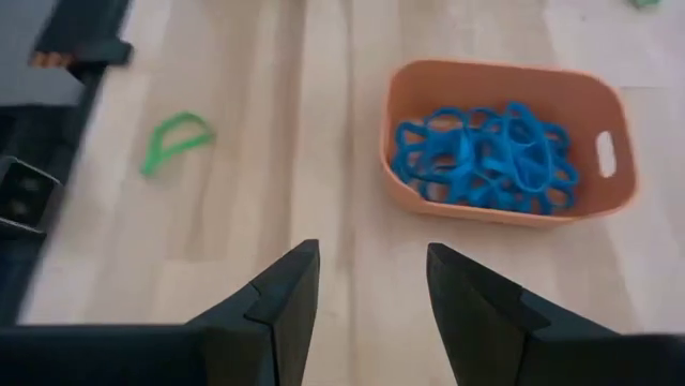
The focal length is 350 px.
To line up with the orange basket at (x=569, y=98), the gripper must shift right.
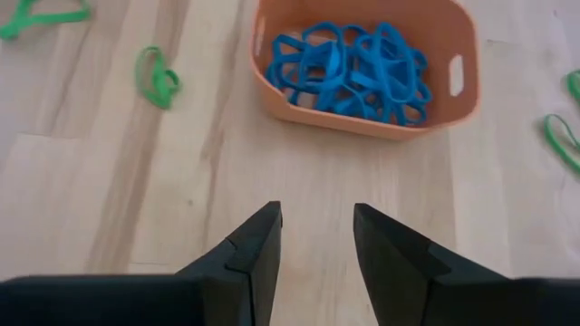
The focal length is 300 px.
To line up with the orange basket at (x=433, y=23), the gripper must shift right.
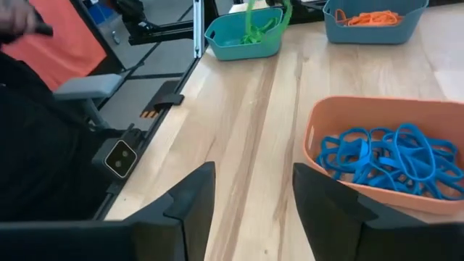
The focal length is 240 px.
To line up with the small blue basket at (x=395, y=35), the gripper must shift right.
